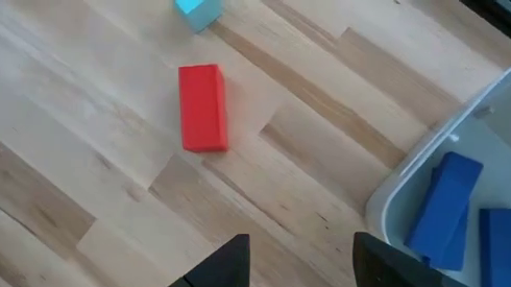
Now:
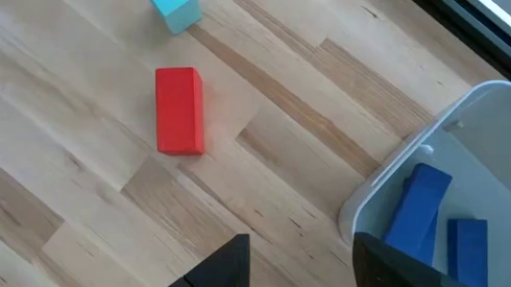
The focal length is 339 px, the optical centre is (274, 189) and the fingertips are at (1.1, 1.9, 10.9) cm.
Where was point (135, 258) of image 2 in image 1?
[164, 254]
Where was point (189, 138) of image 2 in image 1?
[214, 135]
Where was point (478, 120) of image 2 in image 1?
[510, 105]
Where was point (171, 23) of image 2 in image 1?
[192, 21]
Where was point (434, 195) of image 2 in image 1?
[464, 184]
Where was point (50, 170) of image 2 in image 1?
[80, 170]
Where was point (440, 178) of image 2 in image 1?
[471, 167]
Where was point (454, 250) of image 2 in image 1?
[486, 241]
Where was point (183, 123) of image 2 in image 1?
[207, 120]
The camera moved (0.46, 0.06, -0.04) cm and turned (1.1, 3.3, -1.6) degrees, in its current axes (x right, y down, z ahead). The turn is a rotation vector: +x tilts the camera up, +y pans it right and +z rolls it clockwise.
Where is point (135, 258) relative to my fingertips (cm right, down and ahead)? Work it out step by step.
In image 1: (164, 254)
Lens distortion: small
Corrected for the turn = (164, 254) rotated by (-1.1, -3.3, 1.6) degrees = (140, 259)
Shift in x = 140 - 135 = 5 px, too small to triangulate
Depth by eye ≈ 27.0 cm
Right of the camera = (x - centre x) * depth / focal length = (135 - 274) * 27.0 / 339 = -11.1 cm
Down from the camera = (y - centre y) * depth / focal length = (258 - 189) * 27.0 / 339 = 5.5 cm
Offset = (right, down, depth) - fingertips = (-11.1, 5.5, 27.0) - (1.1, 1.9, 10.9) = (-12.2, 3.6, 16.1) cm
Between the fingers? no
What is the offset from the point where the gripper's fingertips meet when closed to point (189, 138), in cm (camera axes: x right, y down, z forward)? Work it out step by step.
In image 1: (214, 135)
Lens distortion: small
Corrected for the turn = (214, 135) rotated by (-1.1, -3.3, 1.6) degrees = (195, 139)
Shift in x = 195 - 189 = 6 px, too small to triangulate
Depth by eye ≈ 24.3 cm
Right of the camera = (x - centre x) * depth / focal length = (189 - 274) * 24.3 / 339 = -6.1 cm
Down from the camera = (y - centre y) * depth / focal length = (138 - 189) * 24.3 / 339 = -3.7 cm
Offset = (right, down, depth) - fingertips = (-6.1, -3.7, 24.3) - (1.1, 1.9, 10.9) = (-7.2, -5.6, 13.4) cm
Between the fingers? no
